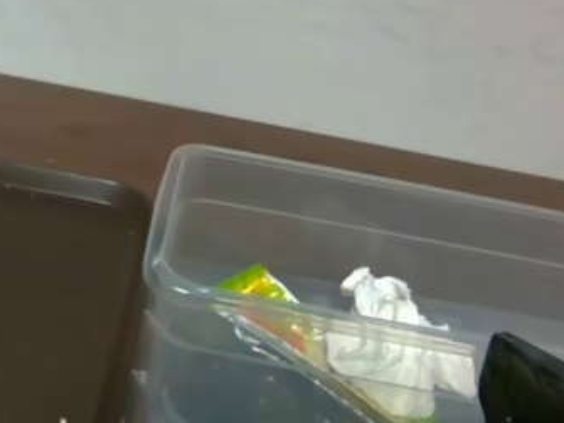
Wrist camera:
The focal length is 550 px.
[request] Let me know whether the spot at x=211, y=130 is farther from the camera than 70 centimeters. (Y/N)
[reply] N.
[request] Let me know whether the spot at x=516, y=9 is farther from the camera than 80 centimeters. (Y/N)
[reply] N.
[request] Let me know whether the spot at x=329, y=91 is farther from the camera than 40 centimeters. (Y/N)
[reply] Y.
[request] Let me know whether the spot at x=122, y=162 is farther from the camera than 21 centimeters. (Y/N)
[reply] Y.
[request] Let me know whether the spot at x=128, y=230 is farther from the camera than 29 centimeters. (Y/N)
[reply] Y.
